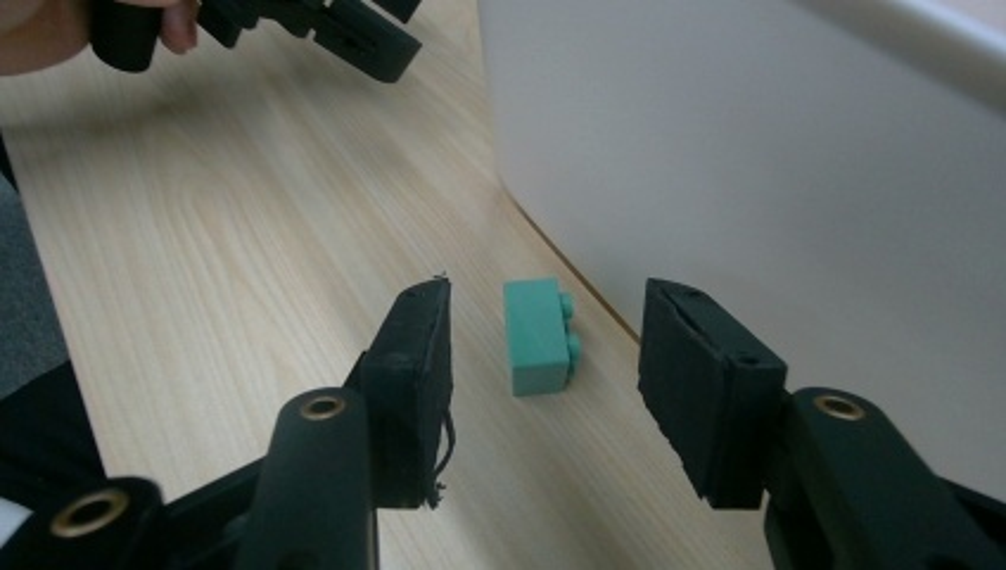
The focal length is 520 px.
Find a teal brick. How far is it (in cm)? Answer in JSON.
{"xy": [542, 345], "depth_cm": 16.7}
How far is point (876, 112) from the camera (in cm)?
7.2
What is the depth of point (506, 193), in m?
0.24
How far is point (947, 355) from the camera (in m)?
0.09
